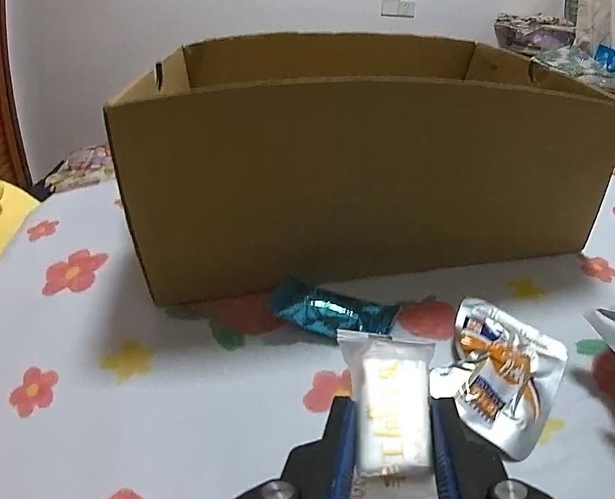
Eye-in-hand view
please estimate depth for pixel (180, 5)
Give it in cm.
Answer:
Estimated at 168.7 centimetres.
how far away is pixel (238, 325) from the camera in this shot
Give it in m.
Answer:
0.231 metres, roughly.
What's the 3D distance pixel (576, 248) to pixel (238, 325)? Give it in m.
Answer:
Estimated: 0.246 metres.
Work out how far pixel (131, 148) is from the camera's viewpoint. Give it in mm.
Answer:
Looks like 187 millimetres.
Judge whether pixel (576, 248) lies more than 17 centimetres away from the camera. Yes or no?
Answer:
Yes.
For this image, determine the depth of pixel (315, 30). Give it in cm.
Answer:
It's roughly 186.0 centimetres from the lens.
